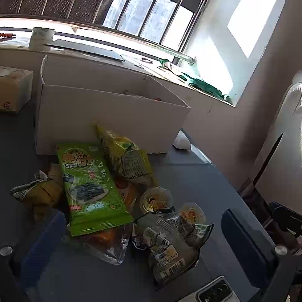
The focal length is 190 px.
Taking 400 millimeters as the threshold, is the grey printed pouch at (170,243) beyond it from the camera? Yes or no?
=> no
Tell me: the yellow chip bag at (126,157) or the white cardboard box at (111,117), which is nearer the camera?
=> the yellow chip bag
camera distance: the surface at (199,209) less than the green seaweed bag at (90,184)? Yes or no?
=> no
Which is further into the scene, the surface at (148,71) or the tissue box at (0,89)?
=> the surface at (148,71)
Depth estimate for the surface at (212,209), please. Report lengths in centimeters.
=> 33.5 centimeters
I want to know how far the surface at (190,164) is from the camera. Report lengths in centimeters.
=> 43.9 centimeters
